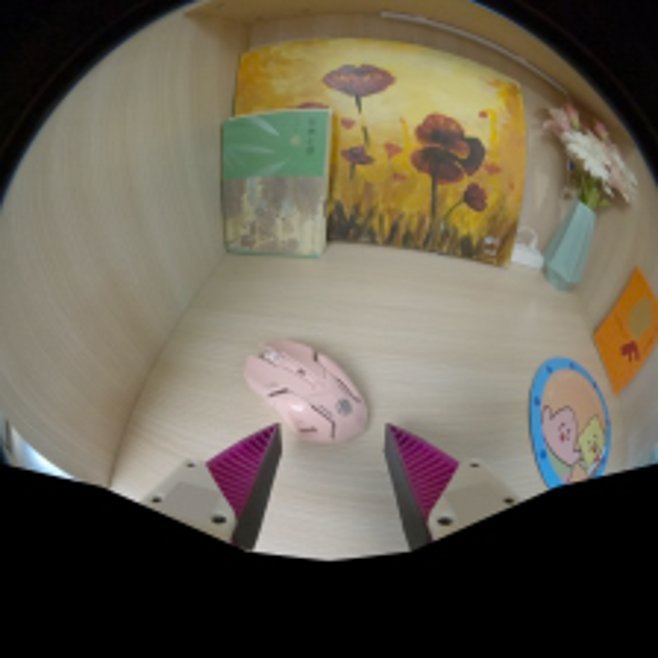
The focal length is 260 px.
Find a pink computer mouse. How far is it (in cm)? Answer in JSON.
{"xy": [306, 386], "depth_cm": 19.8}
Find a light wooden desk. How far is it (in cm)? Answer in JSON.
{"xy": [442, 324], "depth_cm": 29.6}
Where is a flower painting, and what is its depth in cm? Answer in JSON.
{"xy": [412, 148], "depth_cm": 30.0}
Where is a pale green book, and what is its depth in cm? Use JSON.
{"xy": [277, 183], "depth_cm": 32.7}
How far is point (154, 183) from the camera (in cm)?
19.7
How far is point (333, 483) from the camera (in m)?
0.180
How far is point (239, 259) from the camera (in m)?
0.393
